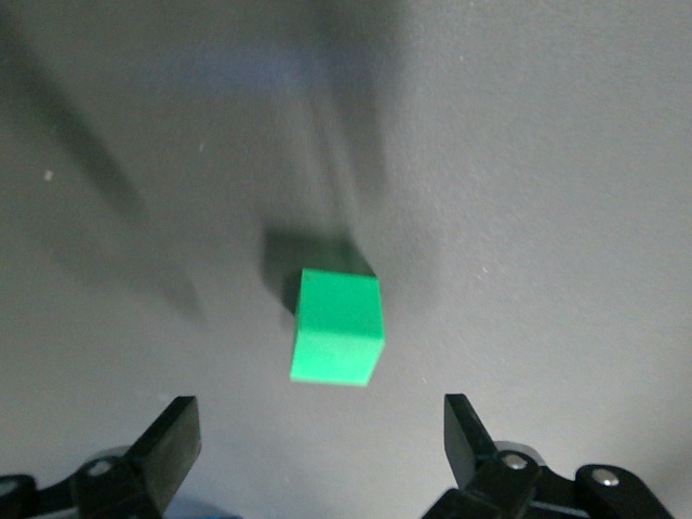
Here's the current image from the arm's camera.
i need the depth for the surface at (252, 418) That's 0.282 m.
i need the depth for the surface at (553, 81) That's 0.130 m.
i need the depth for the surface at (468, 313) That's 0.209 m.
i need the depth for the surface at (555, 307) That's 0.208 m.
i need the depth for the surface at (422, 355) That's 0.234 m.
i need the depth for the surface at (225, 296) That's 0.196 m.
